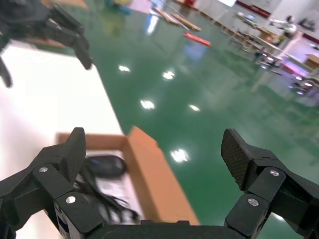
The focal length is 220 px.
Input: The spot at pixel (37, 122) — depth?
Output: 535 mm
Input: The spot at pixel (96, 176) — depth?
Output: 486 mm
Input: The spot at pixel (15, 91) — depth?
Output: 582 mm
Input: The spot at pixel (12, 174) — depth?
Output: 417 mm
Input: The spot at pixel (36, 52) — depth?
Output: 762 mm
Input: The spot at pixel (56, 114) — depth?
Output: 580 mm
